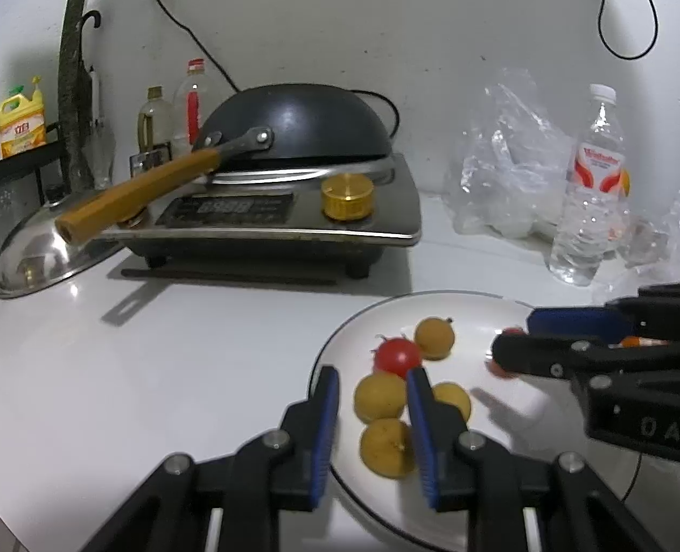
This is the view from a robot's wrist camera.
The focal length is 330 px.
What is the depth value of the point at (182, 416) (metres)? 0.159
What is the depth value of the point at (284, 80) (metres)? 0.587
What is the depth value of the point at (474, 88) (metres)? 0.530
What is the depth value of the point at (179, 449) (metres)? 0.139
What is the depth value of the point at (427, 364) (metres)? 0.189
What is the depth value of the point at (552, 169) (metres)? 0.314
